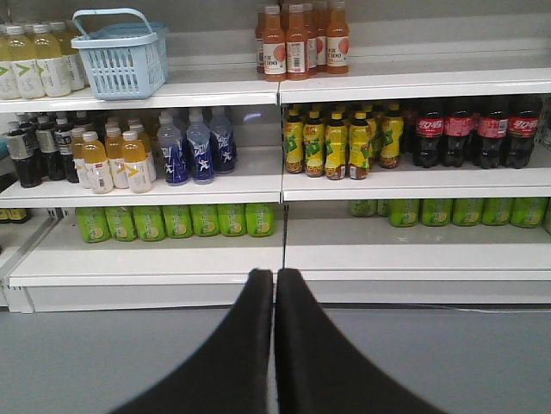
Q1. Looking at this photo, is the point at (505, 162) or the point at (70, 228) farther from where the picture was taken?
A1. point at (70, 228)

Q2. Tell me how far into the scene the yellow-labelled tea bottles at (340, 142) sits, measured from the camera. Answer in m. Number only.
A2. 1.26

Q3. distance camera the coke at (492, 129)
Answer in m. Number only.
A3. 1.27

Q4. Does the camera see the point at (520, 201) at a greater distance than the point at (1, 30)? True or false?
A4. true

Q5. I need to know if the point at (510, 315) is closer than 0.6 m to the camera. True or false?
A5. false

